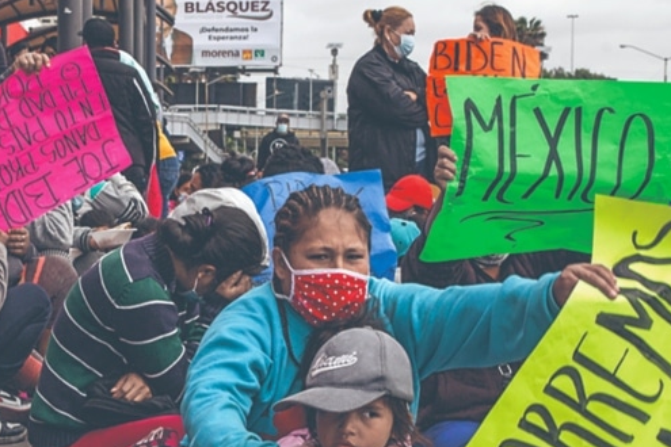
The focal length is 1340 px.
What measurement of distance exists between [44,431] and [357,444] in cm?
154

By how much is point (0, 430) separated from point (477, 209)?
2530 mm

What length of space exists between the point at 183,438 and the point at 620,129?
66.2 inches

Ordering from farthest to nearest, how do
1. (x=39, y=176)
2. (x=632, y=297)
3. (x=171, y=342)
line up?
(x=39, y=176)
(x=171, y=342)
(x=632, y=297)

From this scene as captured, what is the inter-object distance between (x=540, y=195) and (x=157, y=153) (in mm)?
4562

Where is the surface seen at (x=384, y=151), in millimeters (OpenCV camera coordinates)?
(293, -440, 8396)

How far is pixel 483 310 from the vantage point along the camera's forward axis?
135 inches

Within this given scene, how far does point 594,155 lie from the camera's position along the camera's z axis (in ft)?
14.2

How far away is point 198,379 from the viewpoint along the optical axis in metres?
3.37

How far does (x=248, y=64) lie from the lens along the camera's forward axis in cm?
4404

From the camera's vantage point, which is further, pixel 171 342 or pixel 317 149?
pixel 317 149

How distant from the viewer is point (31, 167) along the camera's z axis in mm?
5591

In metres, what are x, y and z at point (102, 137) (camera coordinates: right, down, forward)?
(-1.01, -0.37, 5.81)

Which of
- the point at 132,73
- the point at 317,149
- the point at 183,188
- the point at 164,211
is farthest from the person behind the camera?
the point at 317,149

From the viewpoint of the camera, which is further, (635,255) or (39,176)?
(39,176)

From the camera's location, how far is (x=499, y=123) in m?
4.32

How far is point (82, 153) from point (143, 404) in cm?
177

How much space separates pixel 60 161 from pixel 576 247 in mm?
2401

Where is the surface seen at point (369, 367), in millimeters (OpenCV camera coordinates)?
(78, 335, 3119)

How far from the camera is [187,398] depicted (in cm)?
334

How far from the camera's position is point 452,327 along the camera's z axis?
3.50 meters

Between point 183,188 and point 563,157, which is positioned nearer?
point 563,157

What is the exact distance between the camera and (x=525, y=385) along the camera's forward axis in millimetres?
3044
